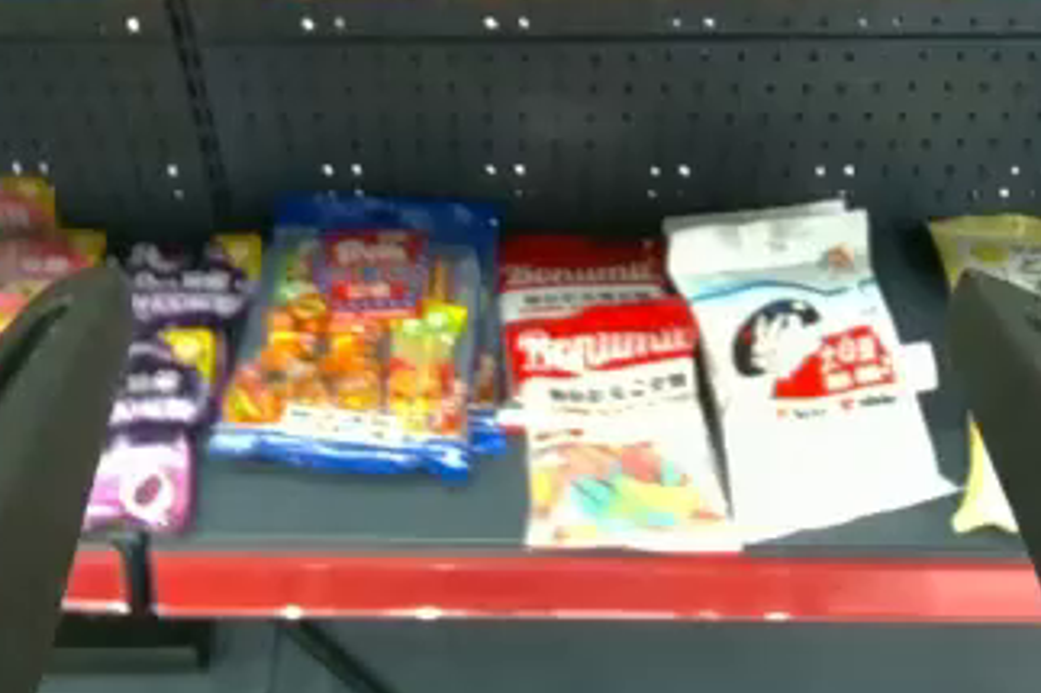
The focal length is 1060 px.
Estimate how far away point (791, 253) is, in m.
0.713
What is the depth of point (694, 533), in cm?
62.0
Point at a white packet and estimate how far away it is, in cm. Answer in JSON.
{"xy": [813, 385], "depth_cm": 65.2}
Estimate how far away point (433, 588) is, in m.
0.627
